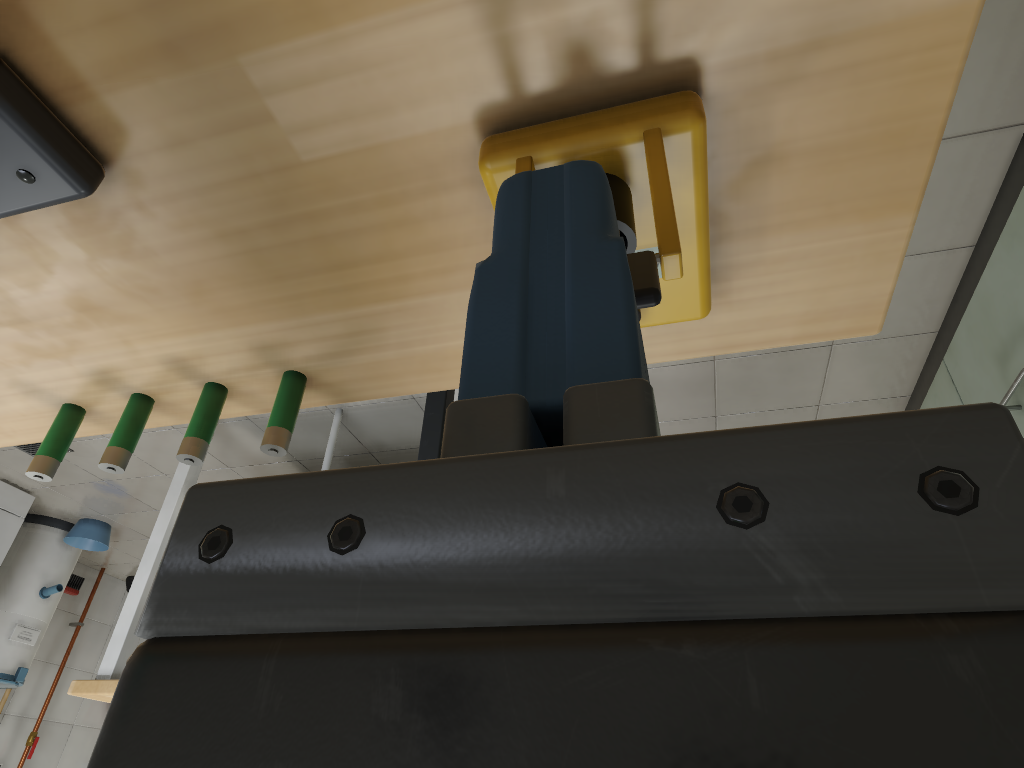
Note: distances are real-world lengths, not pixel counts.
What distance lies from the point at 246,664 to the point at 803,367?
6.183 feet

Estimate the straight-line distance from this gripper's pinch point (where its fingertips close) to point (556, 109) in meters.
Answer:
0.117

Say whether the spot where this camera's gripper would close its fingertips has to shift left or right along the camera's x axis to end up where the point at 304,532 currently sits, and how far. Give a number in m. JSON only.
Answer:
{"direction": "left", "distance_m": 0.036}

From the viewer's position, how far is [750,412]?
6.397 ft

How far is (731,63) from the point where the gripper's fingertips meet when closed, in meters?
0.126

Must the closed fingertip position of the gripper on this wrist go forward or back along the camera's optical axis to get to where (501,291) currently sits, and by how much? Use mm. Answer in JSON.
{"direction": "back", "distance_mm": 31}

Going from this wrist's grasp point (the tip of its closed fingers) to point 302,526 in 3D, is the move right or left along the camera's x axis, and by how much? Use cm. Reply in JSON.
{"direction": "left", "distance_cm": 3.7}

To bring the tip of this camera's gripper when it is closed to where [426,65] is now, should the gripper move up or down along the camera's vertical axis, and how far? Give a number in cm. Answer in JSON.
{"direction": "up", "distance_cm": 7.9}

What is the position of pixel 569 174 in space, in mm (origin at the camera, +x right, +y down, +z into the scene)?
(10, -37, 108)

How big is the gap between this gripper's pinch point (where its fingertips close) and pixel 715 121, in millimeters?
131

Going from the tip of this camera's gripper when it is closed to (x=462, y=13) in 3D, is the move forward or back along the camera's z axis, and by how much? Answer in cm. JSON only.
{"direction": "forward", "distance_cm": 6.9}

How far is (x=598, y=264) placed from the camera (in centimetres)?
9.4

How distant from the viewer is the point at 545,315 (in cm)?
9.2

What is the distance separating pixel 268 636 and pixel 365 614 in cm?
1.1

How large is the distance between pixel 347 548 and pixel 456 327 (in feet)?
0.846

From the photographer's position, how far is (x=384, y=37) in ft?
0.667

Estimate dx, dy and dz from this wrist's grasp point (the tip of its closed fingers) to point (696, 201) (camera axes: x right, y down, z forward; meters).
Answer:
(0.056, -0.038, 0.100)

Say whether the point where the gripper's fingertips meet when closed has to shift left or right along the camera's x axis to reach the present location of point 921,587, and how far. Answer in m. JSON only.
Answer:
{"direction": "right", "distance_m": 0.023}

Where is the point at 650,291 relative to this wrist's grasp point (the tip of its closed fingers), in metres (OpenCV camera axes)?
(0.021, 0.007, 0.019)

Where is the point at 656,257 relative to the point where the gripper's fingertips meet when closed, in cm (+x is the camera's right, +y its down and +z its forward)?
(3.0, -0.7, 5.0)
